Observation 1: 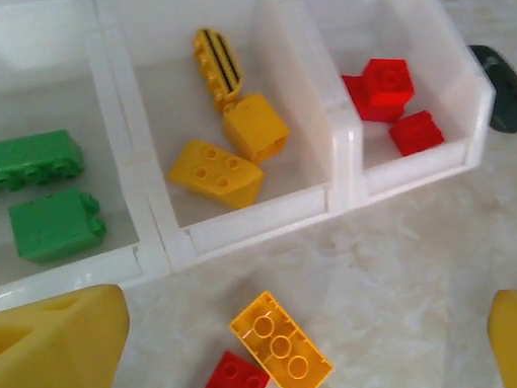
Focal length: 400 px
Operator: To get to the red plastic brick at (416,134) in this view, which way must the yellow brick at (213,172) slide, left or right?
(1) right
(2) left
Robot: (1)
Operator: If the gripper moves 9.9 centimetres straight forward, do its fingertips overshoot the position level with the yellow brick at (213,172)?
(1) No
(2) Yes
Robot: (1)
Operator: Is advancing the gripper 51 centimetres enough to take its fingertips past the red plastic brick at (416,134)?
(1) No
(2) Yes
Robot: (2)
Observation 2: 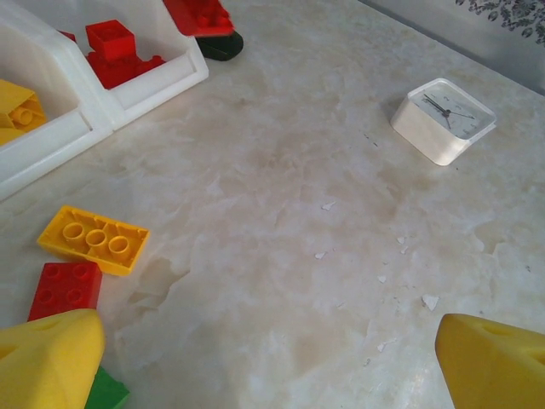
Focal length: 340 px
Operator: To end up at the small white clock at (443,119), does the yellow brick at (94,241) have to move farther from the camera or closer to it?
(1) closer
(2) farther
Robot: (2)
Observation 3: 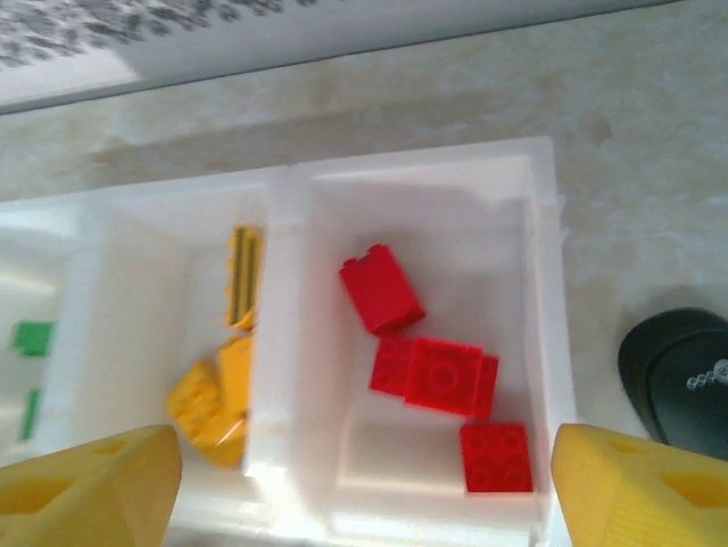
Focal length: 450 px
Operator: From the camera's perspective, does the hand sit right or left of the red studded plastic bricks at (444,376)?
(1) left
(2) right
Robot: (1)
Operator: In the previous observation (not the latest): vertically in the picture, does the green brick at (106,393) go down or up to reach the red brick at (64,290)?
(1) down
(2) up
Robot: (2)
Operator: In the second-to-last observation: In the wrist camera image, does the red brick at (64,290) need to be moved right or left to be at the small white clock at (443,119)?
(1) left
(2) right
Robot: (2)
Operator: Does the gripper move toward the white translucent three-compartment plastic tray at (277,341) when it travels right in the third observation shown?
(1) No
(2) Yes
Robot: (1)
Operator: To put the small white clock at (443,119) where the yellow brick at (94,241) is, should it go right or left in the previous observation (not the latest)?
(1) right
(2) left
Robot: (2)
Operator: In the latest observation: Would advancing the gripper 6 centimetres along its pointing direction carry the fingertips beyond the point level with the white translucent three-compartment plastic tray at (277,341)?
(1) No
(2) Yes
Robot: (1)
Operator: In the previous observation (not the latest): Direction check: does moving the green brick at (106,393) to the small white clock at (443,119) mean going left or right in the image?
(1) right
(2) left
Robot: (1)
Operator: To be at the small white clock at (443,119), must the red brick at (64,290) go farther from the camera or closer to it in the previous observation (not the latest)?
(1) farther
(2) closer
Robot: (1)
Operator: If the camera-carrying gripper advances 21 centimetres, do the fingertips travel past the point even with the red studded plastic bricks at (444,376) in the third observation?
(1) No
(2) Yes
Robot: (2)
